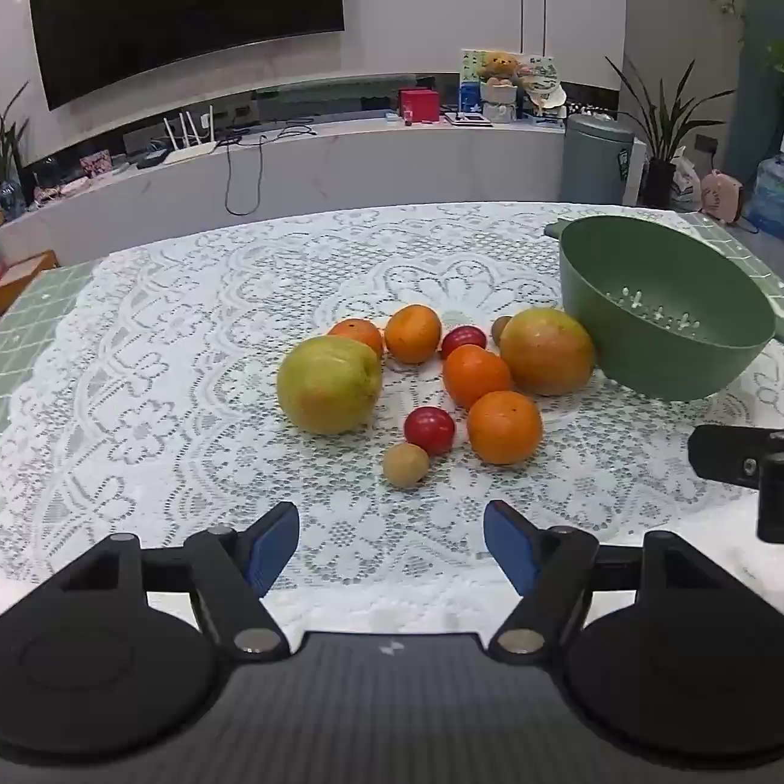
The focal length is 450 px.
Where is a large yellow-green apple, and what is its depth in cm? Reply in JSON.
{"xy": [329, 379], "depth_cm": 26.3}
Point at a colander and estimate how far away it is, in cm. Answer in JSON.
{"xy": [675, 319], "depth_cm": 37.6}
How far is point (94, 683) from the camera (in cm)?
4.3
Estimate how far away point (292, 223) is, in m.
0.555
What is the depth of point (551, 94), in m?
1.415
